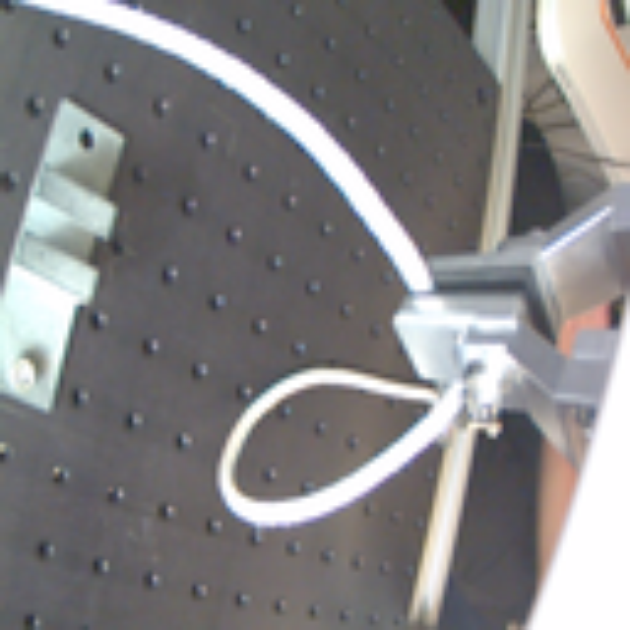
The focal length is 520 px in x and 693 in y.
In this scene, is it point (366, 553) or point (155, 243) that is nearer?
point (155, 243)

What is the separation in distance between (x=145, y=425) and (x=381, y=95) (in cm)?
19.5

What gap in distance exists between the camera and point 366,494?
0.294m

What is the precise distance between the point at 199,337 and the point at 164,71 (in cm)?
9.1

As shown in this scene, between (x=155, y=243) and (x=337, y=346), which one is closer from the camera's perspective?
(x=155, y=243)

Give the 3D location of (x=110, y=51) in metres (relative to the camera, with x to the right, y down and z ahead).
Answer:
(-0.085, -0.084, 0.199)

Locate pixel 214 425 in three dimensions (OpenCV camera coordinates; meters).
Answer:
(-0.044, 0.039, 0.234)

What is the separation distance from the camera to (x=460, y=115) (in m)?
0.348

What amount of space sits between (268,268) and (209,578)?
11.7 cm

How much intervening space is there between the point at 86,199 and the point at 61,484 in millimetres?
88

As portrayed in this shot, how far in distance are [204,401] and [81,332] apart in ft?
0.202

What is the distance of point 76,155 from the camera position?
19.0cm

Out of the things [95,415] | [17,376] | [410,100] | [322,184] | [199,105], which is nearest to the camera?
[17,376]

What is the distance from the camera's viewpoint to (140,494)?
211 millimetres

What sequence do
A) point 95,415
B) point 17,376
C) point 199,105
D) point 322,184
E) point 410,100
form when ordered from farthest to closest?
point 410,100 > point 322,184 > point 199,105 > point 95,415 > point 17,376

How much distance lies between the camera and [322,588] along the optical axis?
10.81 inches

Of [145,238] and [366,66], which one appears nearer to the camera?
[145,238]

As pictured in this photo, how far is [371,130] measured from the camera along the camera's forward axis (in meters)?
0.293

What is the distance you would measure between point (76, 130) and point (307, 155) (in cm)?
12.0

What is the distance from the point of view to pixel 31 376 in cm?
17.6

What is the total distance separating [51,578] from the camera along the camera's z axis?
0.610ft

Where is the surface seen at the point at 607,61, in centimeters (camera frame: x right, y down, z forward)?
(37.0, -23.5, 54.7)

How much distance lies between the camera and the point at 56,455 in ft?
0.620
